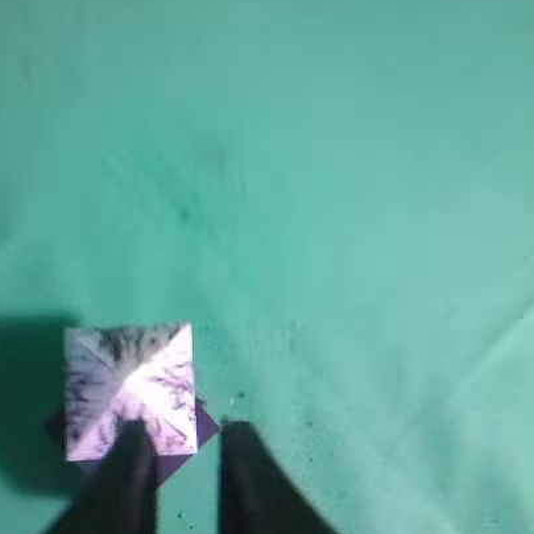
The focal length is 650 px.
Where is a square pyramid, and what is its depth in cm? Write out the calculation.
Location: (128, 373)
Endpoints: (66, 395), (194, 388)
Apparent size = sqrt((194 - 66)**2 + (395 - 388)**2) = 128 px
Actual size ~ 6.1 cm
Distance = focal length * actual size / apparent size = 650 * 6.1 / 128 = 31.0 cm
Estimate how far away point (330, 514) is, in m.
0.383
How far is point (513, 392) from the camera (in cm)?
40.8
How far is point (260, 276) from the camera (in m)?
0.415
